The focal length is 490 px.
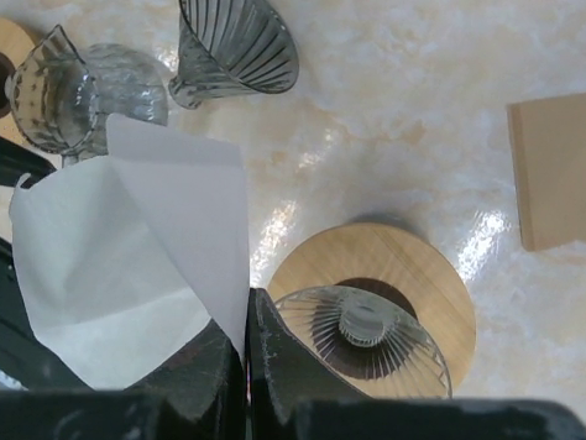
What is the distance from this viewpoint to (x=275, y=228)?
42.7cm

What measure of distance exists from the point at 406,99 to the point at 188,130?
18.7 cm

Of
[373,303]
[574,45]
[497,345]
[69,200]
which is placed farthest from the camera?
[497,345]

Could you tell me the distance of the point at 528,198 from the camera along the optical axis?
387mm

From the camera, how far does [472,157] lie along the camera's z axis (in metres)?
0.391

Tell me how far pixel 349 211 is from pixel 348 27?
0.487 feet

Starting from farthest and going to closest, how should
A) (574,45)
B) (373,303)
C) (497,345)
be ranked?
(497,345), (574,45), (373,303)

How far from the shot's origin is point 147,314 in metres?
0.161

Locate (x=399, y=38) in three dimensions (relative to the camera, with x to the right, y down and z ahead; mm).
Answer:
(83, -142, 387)

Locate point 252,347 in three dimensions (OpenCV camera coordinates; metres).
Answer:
(-0.008, 0.026, 0.096)

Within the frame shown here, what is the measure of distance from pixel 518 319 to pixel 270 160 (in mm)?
243

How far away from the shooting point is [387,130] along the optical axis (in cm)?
39.9

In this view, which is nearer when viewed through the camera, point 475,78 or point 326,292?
point 326,292

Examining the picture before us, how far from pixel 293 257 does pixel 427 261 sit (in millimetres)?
73

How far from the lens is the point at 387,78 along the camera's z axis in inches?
15.48

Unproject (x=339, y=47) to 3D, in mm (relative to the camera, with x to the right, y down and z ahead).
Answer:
(37, -139, 396)

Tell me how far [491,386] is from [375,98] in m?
0.259

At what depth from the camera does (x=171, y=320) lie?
0.161 m

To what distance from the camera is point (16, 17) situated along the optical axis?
444 mm

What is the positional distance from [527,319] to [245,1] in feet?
1.131

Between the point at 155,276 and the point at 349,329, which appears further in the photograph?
the point at 349,329

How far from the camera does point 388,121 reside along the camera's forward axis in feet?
1.306

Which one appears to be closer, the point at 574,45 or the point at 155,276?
the point at 155,276
